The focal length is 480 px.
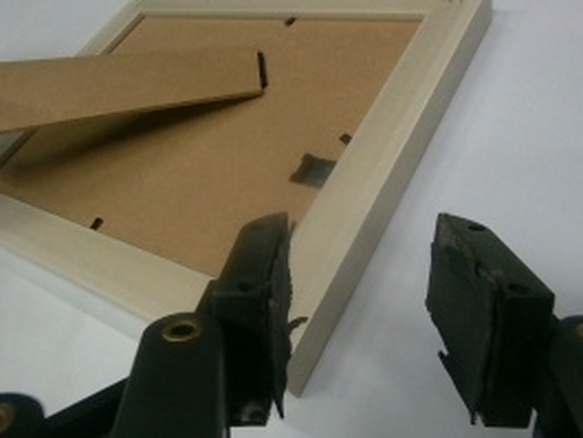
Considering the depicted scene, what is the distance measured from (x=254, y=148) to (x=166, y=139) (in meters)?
0.05

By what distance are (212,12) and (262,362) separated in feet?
0.90

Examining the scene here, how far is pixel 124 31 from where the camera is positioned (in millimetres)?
328

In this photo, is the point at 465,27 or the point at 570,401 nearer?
the point at 570,401

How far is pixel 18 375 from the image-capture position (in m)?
0.21

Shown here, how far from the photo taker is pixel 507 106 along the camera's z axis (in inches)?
7.83

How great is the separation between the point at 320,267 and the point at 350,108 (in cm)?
8.0

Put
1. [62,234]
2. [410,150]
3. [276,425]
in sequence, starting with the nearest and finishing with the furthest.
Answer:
[276,425] < [410,150] < [62,234]

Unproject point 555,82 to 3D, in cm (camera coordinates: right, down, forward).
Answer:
(11.2, -5.8, 19.7)

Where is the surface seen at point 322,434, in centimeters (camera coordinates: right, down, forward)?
(1.0, 6.8, 14.7)

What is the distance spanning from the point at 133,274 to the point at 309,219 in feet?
0.24

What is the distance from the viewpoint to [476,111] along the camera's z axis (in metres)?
0.20

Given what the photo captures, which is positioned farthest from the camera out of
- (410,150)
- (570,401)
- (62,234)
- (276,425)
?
(62,234)

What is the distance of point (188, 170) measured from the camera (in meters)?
0.22

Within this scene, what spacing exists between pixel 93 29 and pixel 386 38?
271 mm

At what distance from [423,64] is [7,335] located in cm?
22.2

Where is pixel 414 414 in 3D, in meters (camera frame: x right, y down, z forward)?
(0.037, 0.059, 0.141)

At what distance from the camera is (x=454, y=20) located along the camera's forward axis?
0.697 feet

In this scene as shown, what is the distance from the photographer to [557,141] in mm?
180

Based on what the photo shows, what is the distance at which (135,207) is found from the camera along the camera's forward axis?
219 mm

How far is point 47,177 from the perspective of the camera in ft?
0.85

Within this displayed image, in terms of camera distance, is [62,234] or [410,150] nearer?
[410,150]

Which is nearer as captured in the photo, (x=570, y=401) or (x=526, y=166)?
(x=570, y=401)
